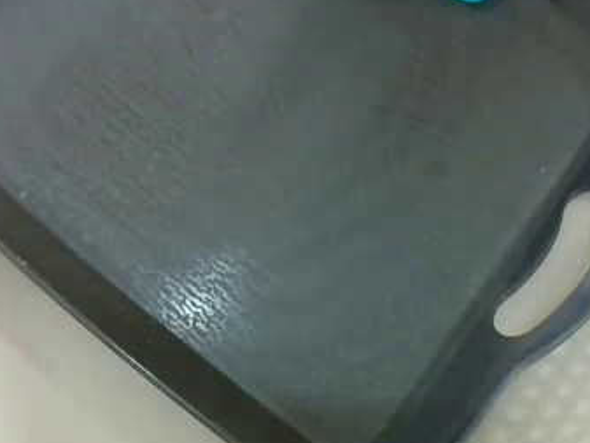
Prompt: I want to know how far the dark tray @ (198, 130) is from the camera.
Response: 27.6 centimetres

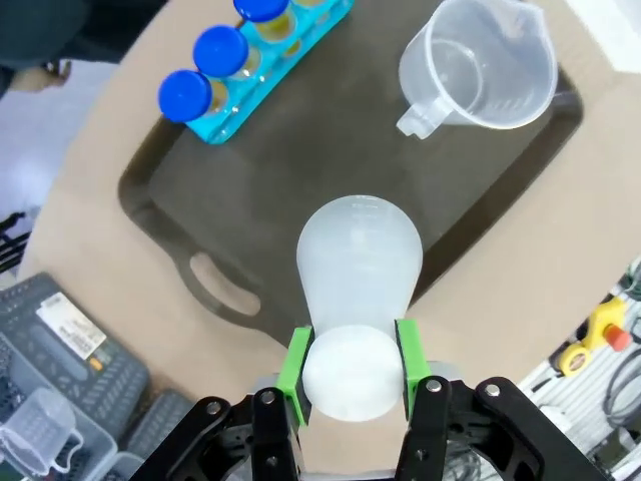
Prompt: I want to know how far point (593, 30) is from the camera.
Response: 27.0 centimetres

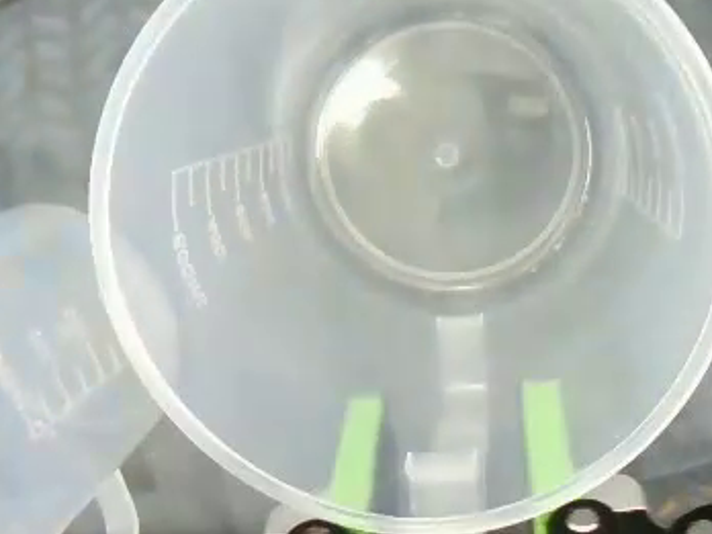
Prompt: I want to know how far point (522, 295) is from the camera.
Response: 18.4 centimetres

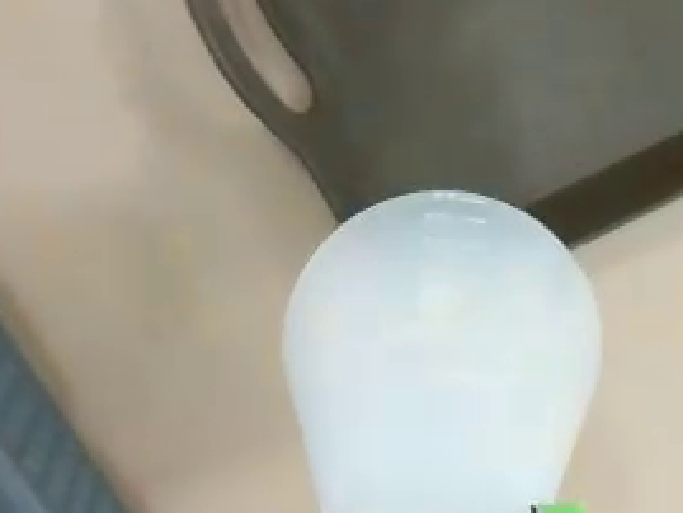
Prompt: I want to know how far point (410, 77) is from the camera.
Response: 39.0 centimetres

